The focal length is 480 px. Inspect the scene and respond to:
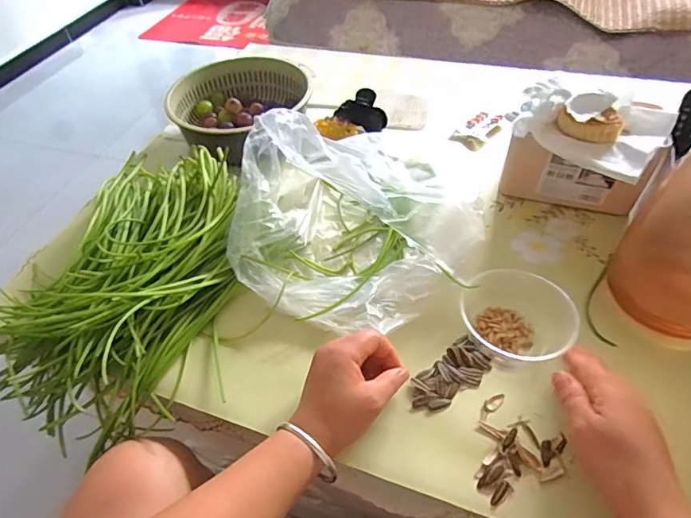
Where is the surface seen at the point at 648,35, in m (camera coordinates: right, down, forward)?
(0.712, -0.529, 1.187)

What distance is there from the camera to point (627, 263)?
0.52 meters

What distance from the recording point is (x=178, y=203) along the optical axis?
1.822ft

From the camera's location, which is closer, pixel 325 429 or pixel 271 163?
pixel 325 429

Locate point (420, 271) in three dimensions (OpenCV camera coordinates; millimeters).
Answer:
(84, 14, 552)

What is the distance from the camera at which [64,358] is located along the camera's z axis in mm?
448

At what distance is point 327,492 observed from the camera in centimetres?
63.4

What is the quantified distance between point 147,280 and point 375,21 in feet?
3.58

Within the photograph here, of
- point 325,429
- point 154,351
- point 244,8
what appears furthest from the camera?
point 244,8

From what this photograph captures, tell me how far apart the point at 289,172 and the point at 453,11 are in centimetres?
85.6

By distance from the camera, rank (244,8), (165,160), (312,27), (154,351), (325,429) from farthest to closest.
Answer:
(244,8) → (312,27) → (165,160) → (154,351) → (325,429)

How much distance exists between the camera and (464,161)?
0.72 metres

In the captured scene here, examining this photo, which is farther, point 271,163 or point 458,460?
point 271,163

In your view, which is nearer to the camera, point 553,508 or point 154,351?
point 553,508

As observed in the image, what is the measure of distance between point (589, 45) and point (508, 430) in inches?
44.51

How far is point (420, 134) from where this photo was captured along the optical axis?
776 millimetres

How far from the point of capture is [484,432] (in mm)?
444

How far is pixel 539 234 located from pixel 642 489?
1.067 feet

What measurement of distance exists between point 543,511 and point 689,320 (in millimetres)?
252

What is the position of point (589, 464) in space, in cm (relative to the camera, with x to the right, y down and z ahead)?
(18.1, 15.4, 37.2)

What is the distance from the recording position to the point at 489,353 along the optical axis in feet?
1.63

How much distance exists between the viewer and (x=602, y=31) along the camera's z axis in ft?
3.97

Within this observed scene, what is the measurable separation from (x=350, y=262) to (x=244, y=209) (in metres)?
0.14
